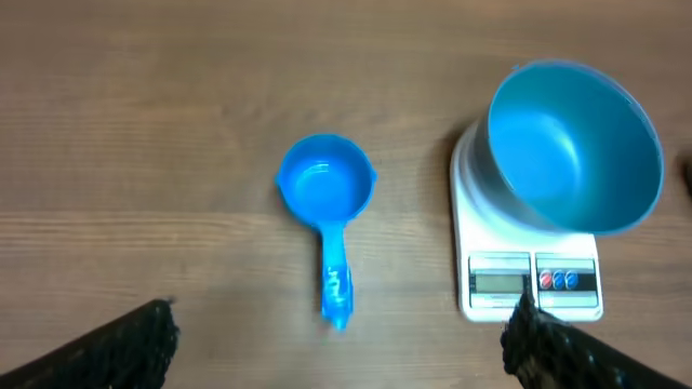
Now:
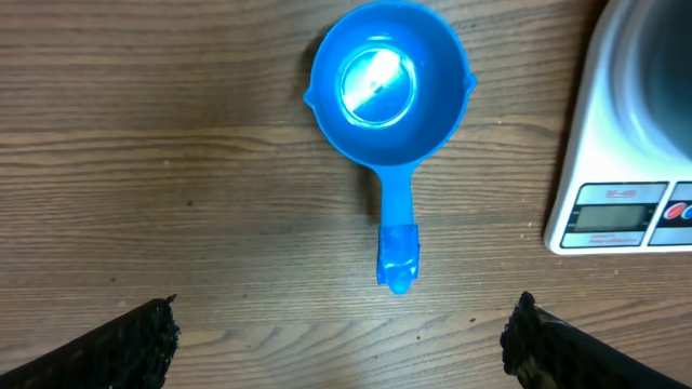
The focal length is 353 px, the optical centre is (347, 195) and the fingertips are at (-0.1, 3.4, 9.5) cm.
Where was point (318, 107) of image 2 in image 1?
[284, 184]
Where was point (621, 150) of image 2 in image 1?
[487, 229]
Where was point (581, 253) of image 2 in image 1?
[489, 315]
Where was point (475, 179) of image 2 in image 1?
[397, 255]
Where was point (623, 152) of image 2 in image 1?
[489, 230]
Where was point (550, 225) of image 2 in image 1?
[460, 290]
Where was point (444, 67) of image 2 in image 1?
[358, 168]
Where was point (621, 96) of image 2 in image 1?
[472, 192]
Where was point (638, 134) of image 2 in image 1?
[492, 216]
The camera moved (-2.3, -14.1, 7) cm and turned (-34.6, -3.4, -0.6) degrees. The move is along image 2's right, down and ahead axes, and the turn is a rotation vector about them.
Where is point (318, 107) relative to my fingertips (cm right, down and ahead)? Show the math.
Same point in image 1: (284, 184)
Lens distortion: small
Without the rotation = (284, 184) rotated by (34.6, 3.4, 0.6) degrees = (295, -64)
Shift in y = -64 - 107 = -171 px
Pixels from centre = -64 - 195 = -259 px
Depth = (focal length * move down - pixels from centre * move ahead) / shift = (353 * (-14.1) - (-259) * 7) / (-171) = (-4977.3 - (-1813)) / (-171) = -3164.3 / (-171) = 18.5 cm
Right of the camera = (x - centre x) * depth / focal length = (318 - 347) * 18.5 / 353 = -1.5 cm
Down from the camera = (y - centre y) * depth / focal length = (107 - 195) * 18.5 / 353 = -4.6 cm
From the fingertips = (right, down, depth) - fingertips = (-1.5, -4.6, 18.5) - (-0.1, 3.4, 9.5) = (-1.4, -8.0, 9.0) cm
Is that point where the fingertips would close? no
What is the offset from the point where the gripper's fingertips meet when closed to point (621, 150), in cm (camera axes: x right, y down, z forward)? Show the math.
Same point in image 1: (487, 229)
Lens distortion: small
Without the rotation = (487, 229) rotated by (34.6, 3.4, 0.6) degrees = (535, -2)
Shift in y = -2 - 150 = -152 px
Pixels from centre = -2 - 195 = -197 px
Depth = (focal length * move down - pixels from centre * move ahead) / shift = (353 * (-14.1) - (-197) * 7) / (-152) = (-4977.3 - (-1379)) / (-152) = -3598.3 / (-152) = 23.7 cm
Right of the camera ≈ 18.6 cm
Down from the camera ≈ -3.1 cm
From the fingertips = (right, down, depth) - fingertips = (18.6, -3.1, 23.7) - (-0.1, 3.4, 9.5) = (18.7, -6.5, 14.2) cm
Is that point where the fingertips would close? no
